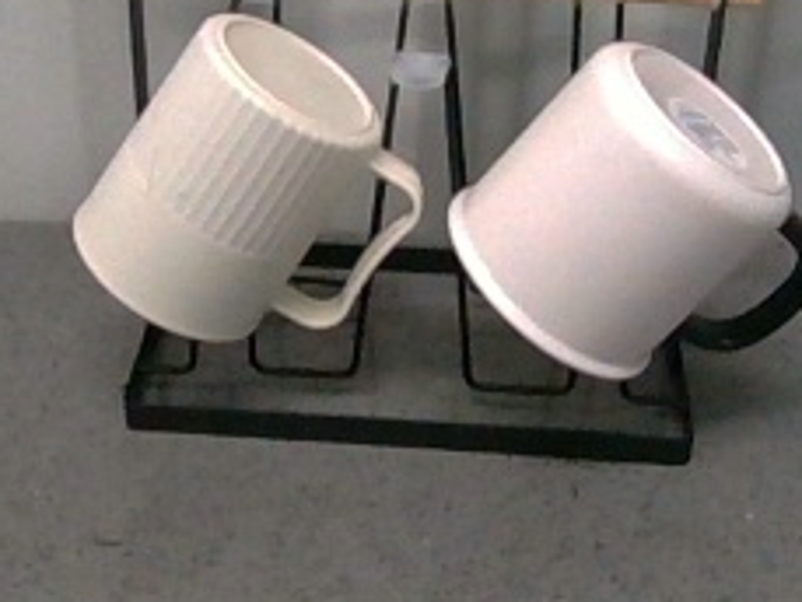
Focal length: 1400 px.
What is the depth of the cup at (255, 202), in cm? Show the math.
Physical size ≈ 11.3 cm
Endpoints: (170, 331), (342, 72)
Size in the image = √((342 − 170)² + (331 − 72)²) = 311 px
Distance = focal length × physical size ÷ size in the image = 1400 × 11.3 ÷ 311 = 50.9 cm
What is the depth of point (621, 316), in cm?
48.0
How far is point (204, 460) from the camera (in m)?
0.54
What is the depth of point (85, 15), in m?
0.64
